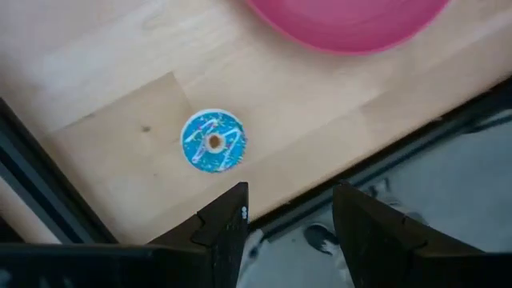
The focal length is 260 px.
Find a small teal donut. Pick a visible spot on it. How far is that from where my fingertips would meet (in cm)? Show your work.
Where the fingertips would meet: pixel (282, 192), depth ≈ 11.0 cm
Small teal donut: pixel (212, 141), depth ≈ 19.1 cm
Ahead = object depth - fingertip depth = 19.1 - 11.0 = 8.1 cm
Right of the fingertips ≈ -4.4 cm
Down from the fingertips ≈ -2.3 cm
Straight-line distance = sqrt(ahead^2 + right^2 + down^2) = sqrt(8.1^2 + (-4.4)^2 + (-2.3)^2) = 9.5 cm
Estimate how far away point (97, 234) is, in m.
0.195
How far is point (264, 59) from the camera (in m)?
0.204
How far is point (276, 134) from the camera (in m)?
0.221
